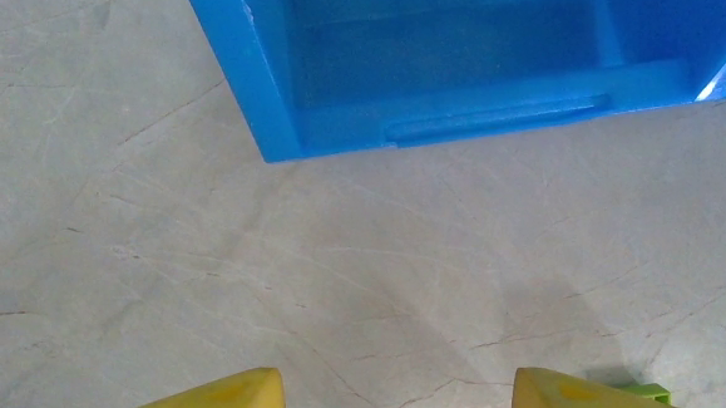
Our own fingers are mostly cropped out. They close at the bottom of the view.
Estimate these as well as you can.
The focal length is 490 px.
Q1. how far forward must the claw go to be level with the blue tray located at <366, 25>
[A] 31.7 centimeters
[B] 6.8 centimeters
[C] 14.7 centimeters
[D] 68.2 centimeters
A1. C

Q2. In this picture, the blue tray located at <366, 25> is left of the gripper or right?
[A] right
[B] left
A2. B

